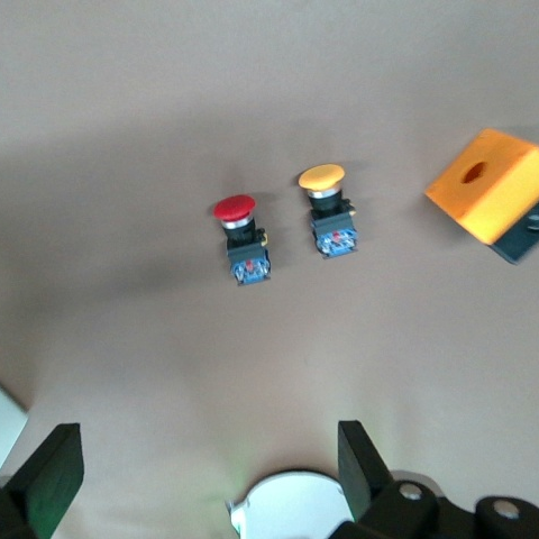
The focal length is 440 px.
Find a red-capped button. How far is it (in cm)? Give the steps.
Location: (234, 208)
Endpoints: (213, 214), (255, 203)
Apparent size = sqrt((255 - 213)^2 + (214 - 203)^2) = 43 px
Real size ≈ 3.7 cm
Depth = focal length * real size / apparent size = 440 * 3.7 / 43 = 37.9 cm
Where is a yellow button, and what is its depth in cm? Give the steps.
Location: (319, 179)
Endpoints: (300, 177), (341, 177)
Apparent size = 341 - 300 = 41 px
Real size ≈ 3.5 cm
Depth = focal length * real size / apparent size = 440 * 3.5 / 41 = 37.6 cm
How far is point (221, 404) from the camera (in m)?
0.52
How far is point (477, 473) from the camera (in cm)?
56.2
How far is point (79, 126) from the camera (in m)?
0.37
